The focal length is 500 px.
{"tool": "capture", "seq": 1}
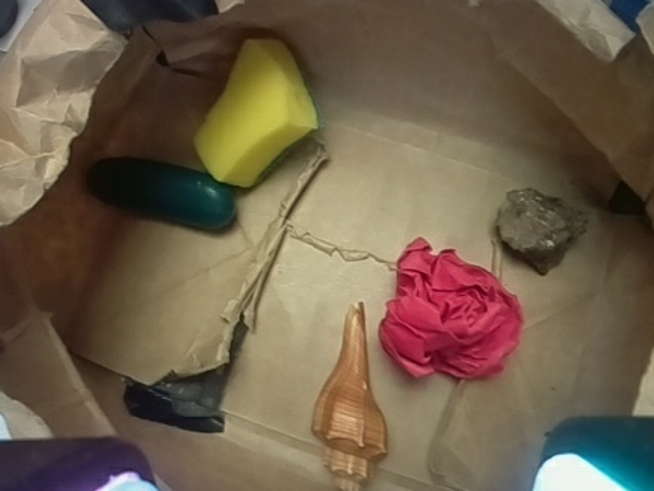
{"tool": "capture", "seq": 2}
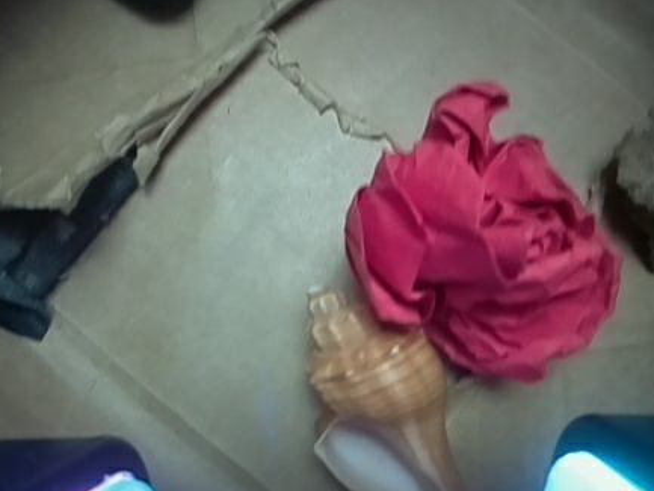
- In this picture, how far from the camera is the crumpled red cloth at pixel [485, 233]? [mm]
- 84 millimeters
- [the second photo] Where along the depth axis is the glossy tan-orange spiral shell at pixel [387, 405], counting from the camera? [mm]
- 101 millimeters
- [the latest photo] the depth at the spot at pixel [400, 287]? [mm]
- 96 millimeters
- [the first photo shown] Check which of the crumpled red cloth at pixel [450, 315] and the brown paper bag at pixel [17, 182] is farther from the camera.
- the crumpled red cloth
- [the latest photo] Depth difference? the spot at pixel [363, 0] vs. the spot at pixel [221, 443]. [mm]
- 21 millimeters
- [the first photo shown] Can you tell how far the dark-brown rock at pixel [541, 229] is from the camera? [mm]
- 211 millimeters
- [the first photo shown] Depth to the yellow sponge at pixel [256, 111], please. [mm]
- 212 millimeters
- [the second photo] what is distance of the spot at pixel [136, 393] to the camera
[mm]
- 127 millimeters
